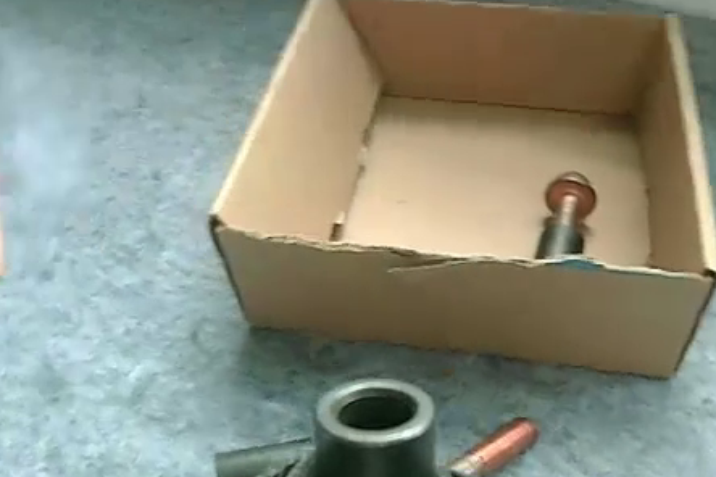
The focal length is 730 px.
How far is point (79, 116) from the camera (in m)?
0.352
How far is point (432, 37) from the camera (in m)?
0.325
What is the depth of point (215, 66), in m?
0.379
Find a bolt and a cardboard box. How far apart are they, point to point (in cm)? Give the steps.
Bolt: at (570, 195), depth ~ 28.4 cm
Cardboard box: at (420, 121), depth ~ 34.0 cm
Gap in the image plane ~ 7.4 cm
Depth gap = 34.0 - 28.4 = 5.6 cm
Straight-line distance = sqrt(gap in the image plane**2 + depth gap**2) = sqrt(7.4**2 + 5.6**2) = 9.3 cm
